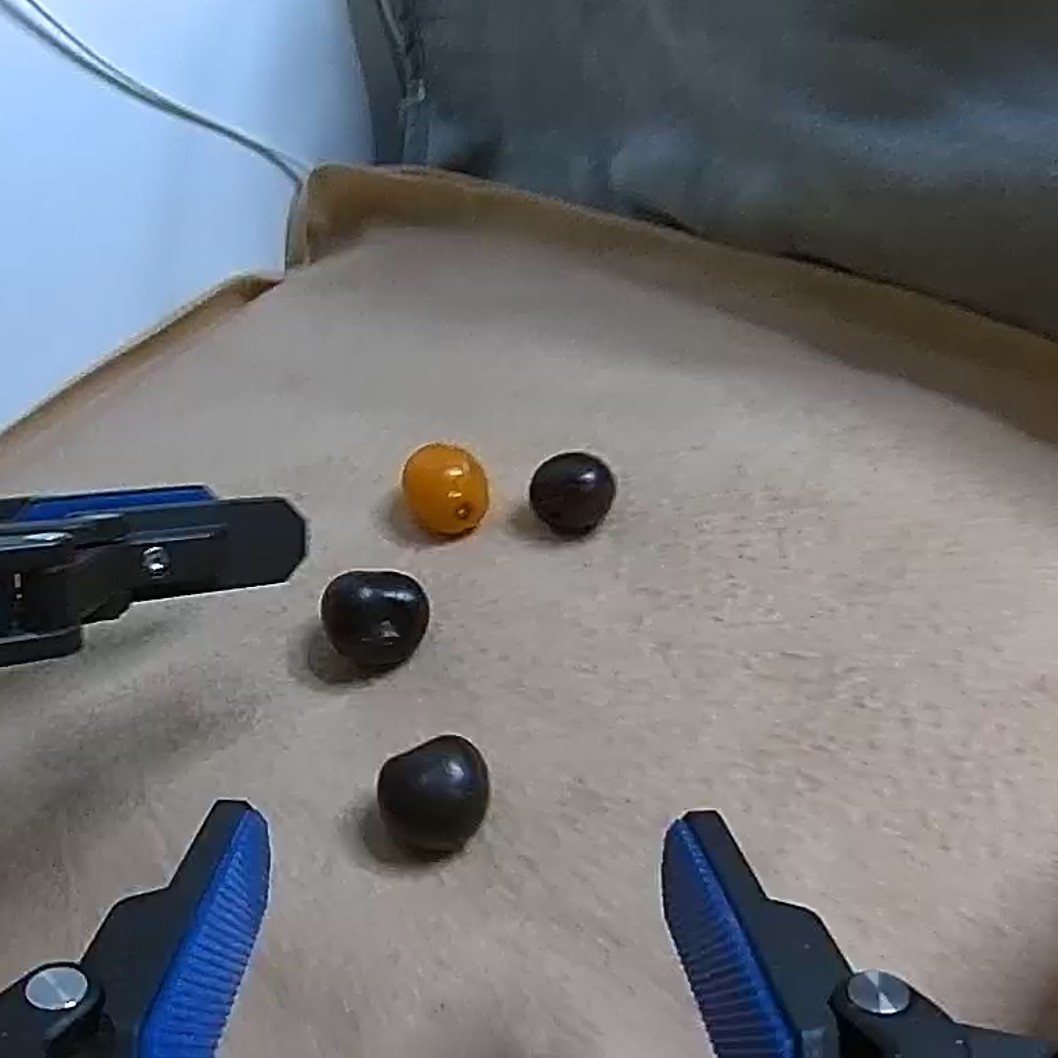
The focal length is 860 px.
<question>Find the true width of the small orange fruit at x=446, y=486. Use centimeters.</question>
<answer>Roughly 2.4 cm.</answer>
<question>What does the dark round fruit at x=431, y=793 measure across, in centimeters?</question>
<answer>Something like 2.4 cm.</answer>
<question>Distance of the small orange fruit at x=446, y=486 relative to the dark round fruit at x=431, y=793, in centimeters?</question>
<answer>~9.5 cm</answer>
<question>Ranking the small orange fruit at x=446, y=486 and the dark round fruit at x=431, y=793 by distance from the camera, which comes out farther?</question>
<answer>The small orange fruit is the farther one.</answer>
